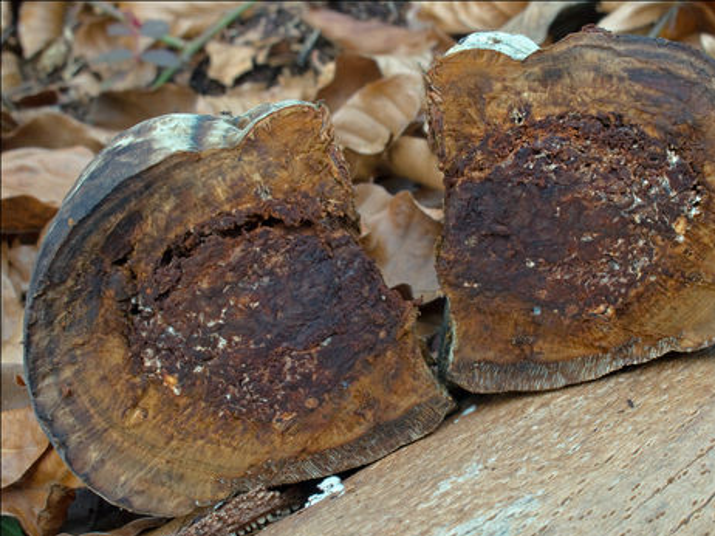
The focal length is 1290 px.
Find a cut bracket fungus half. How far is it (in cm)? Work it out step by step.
Position in the image: (220, 316)
Opposite edges: (158, 118), (270, 484)
Size in pixels = sqrt((270 - 158)^2 + (484 - 118)^2) = 383 px
Physical size ≈ 8.5 cm
Distance = focal length * physical size / size in pixels = 1290 * 8.5 / 383 = 28.6 cm
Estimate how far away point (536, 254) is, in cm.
29.8
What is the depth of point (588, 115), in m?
0.289
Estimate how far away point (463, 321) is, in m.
0.306
